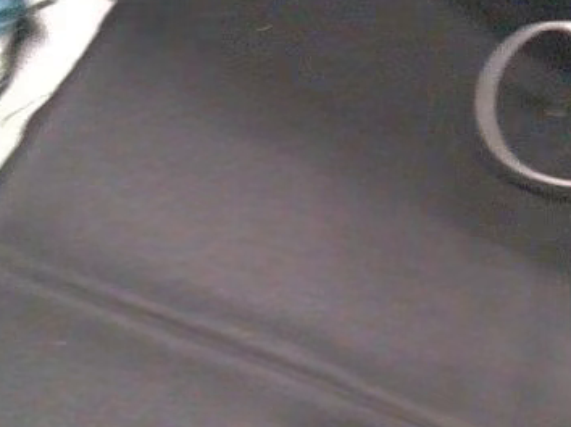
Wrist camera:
> How much distance lies between the spot at pixel column 60, row 21 and the spot at pixel column 297, row 261, point to point? In meters, please.
Roughly 1.076 m.
> What's the camera's distance to the spot at pixel column 212, row 142? In meters, please.
Roughly 0.307 m.
> please estimate depth for the spot at pixel column 60, row 21
In meters, please.
Around 1.209 m.
> Estimate the true distance between the spot at pixel column 399, row 234 and the spot at pixel column 283, row 273. In meters, please.
Roughly 0.058 m.
> How far would I have to move to get from the spot at pixel column 212, row 142 to the spot at pixel column 473, row 263 in a straight line? In meters, please.
About 0.136 m, straight-line.
> What depth does the camera see the spot at pixel column 336, row 281 at? In meters, please.
Estimated at 0.283 m.
